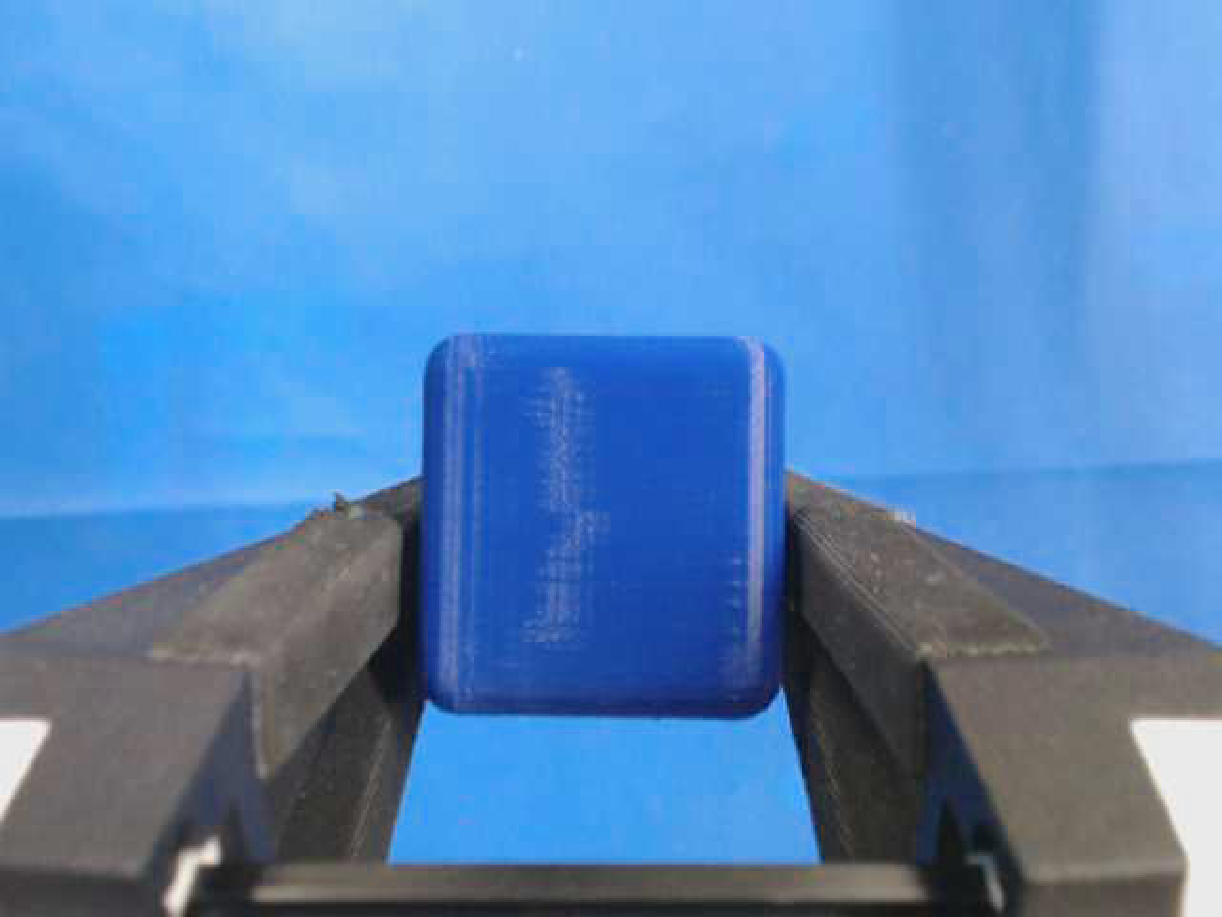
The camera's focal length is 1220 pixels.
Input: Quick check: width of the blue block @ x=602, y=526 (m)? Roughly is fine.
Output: Around 0.04m across.
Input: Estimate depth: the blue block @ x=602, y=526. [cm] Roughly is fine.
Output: Estimated at 13cm.
